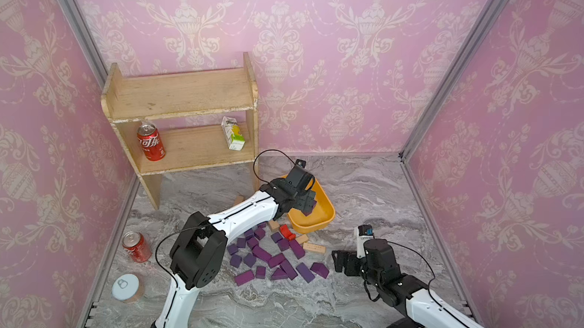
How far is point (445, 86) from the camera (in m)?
0.970
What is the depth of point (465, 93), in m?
0.922
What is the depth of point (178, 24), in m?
0.844
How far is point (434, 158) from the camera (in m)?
1.072
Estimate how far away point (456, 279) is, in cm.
92.3
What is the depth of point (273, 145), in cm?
123.8
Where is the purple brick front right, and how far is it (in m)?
(307, 275), 0.887 m
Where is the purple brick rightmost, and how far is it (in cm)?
(320, 269), 88.0 cm
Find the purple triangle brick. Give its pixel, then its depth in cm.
(279, 274), 87.1 cm
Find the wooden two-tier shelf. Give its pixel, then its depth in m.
(167, 123), 1.145 m
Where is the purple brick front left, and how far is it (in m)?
(240, 279), 0.881 m
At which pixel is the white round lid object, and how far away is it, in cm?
(125, 286), 81.4 cm
